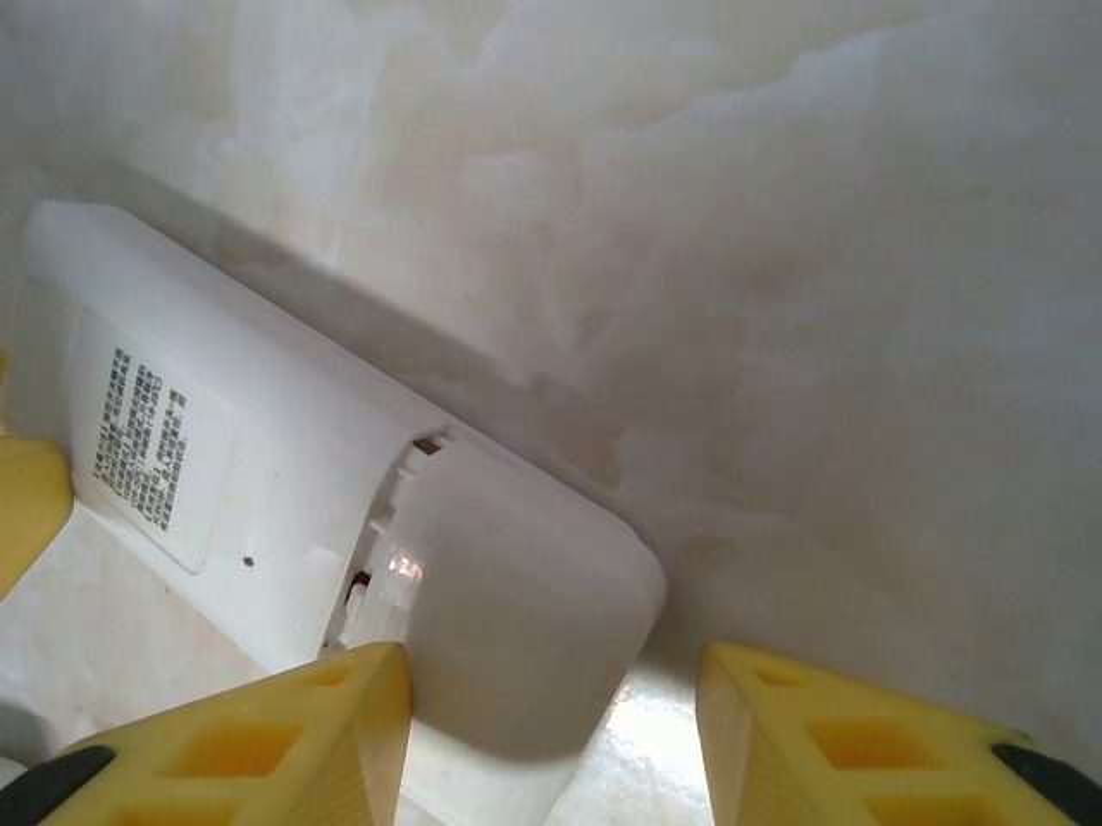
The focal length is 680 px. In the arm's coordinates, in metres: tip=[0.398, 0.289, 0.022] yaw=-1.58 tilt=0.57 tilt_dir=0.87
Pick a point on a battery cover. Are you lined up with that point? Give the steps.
Battery cover: pixel (517, 603)
Where the gripper would land: (555, 676)
Gap right in the image ~ -0.002 m
Gap up in the image ~ 0.013 m
Image right, in the arm's axes = (cos(yaw), sin(yaw)) = (cos(-1.58), sin(-1.58)) = (-0.009, -1.000)
Image up, in the arm's axes = (-sin(yaw), cos(yaw)) = (1.000, -0.009)
Move = gap right * image right + gap up * image up = -0.002 * (-0.009, -1.000) + 0.013 * (1.000, -0.009) = (0.013, 0.002) m
New position = tip + move = (0.398, 0.289) + (0.013, 0.002) = (0.411, 0.291) m
Distance to move = sqrt(0.013**2 + 0.002**2) = 0.013 m
Lined up (within 0.02 m)? 0.013 < 0.02, so yes
